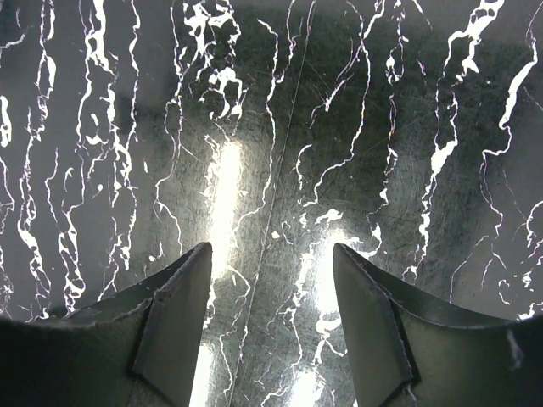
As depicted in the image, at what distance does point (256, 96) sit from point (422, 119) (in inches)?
5.40

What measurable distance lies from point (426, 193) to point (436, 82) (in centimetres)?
8.7

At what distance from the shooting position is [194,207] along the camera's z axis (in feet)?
1.056

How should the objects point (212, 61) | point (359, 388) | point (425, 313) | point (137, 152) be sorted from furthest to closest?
point (137, 152)
point (212, 61)
point (359, 388)
point (425, 313)

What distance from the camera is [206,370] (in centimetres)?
36.3

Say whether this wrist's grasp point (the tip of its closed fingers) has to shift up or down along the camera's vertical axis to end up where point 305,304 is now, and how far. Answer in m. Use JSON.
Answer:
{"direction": "down", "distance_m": 0.075}

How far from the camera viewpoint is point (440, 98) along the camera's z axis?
0.256 m

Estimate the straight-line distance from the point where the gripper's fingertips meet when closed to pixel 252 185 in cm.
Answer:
16.1

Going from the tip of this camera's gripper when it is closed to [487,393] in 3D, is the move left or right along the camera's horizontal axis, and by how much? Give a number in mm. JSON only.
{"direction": "right", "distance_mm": 33}

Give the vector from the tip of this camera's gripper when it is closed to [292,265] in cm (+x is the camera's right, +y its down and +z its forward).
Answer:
(1.8, 3.6, 16.4)

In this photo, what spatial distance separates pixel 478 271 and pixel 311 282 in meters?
0.143

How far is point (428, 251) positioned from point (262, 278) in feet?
0.498

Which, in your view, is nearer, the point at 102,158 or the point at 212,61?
the point at 212,61

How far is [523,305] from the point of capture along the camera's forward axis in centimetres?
27.6

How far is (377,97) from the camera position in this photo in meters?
0.266

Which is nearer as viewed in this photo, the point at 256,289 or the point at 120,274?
the point at 256,289

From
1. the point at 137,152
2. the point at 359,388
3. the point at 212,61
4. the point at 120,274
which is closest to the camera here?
the point at 359,388

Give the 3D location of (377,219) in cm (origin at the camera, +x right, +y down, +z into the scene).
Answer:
(8.9, 1.0, 28.7)

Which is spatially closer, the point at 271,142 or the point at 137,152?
the point at 271,142

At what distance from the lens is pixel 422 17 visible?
0.247 metres

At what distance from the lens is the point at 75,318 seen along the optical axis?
0.232ft

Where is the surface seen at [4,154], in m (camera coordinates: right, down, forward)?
(-0.294, -0.057, 0.357)

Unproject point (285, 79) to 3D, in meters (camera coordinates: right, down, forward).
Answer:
(0.009, -0.107, 0.278)

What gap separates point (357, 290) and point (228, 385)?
1.030 ft

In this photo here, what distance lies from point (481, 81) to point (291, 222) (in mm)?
187

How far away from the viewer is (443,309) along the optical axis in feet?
0.251

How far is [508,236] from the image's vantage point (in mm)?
267
